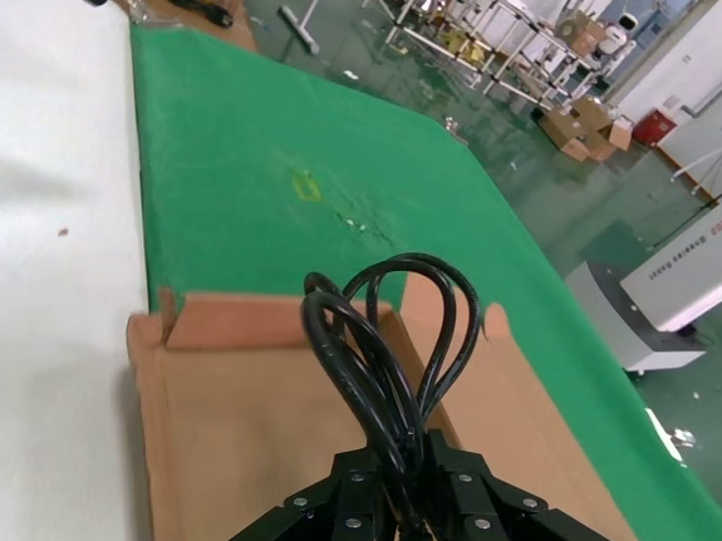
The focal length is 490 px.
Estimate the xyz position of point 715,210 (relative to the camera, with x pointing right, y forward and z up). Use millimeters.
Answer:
(1448, 1959, 247)

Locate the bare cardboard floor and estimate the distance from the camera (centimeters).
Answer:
[231, 455], 31.0 centimeters

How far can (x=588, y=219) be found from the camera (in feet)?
11.907

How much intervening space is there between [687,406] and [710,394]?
329mm

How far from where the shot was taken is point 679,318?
2.092m

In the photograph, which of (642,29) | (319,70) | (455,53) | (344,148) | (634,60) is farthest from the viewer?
(634,60)

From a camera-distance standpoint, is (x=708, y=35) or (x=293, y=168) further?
(x=708, y=35)

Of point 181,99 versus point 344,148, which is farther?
point 344,148

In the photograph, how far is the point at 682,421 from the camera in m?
2.335

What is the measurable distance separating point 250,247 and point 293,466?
0.199 m

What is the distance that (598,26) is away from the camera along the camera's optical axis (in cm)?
428.7

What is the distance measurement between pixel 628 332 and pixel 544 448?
1832 mm

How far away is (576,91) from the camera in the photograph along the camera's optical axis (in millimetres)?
4919

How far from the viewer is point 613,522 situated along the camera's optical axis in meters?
0.445

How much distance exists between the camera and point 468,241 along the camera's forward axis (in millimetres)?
678

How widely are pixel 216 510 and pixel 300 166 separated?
39.5cm

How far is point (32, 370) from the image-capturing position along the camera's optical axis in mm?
292

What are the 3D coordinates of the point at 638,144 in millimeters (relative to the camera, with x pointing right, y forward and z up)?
(3638, 6316, 1648)
